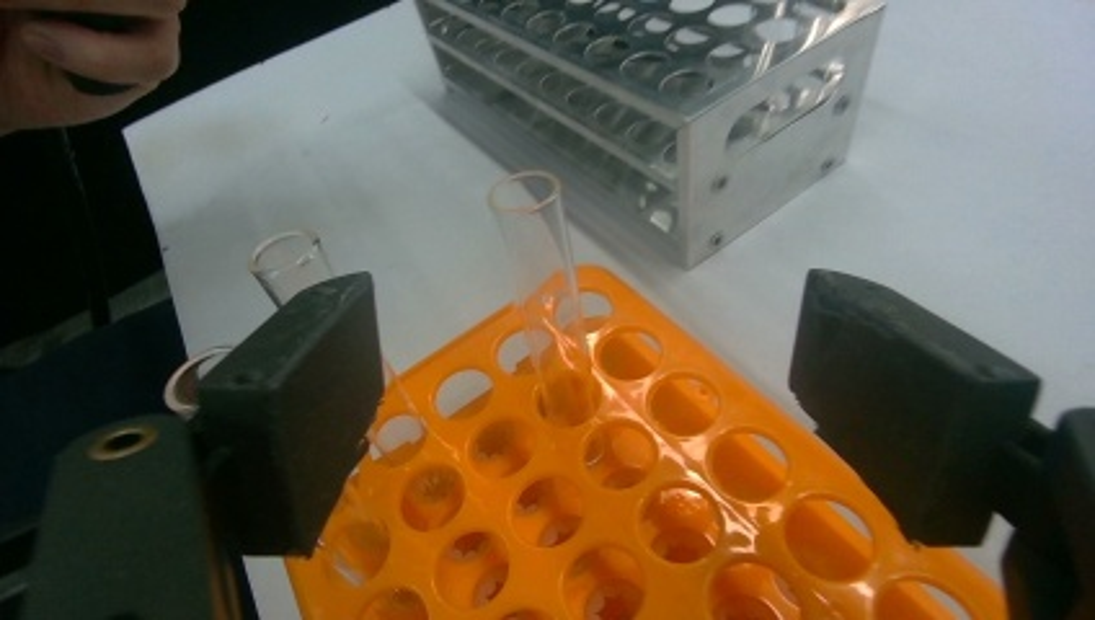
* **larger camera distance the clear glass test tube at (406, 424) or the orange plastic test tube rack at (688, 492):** the clear glass test tube
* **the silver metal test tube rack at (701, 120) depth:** 19.1cm
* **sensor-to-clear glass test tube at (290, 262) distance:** 11.2cm
